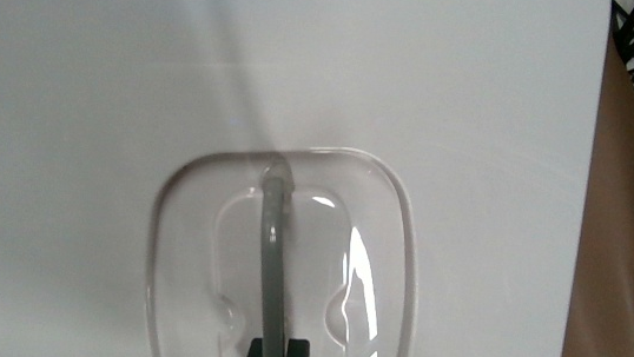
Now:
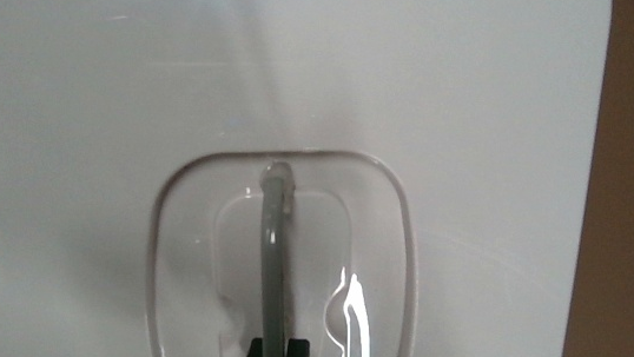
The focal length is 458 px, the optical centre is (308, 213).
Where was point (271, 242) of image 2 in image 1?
moved
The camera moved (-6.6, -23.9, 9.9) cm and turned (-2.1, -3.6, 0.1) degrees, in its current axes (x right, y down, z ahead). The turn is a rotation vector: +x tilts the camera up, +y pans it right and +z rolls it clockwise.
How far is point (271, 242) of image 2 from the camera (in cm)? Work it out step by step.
Same point in image 1: it moved, so can't triangulate
Depth by eye ≈ 16.4 cm
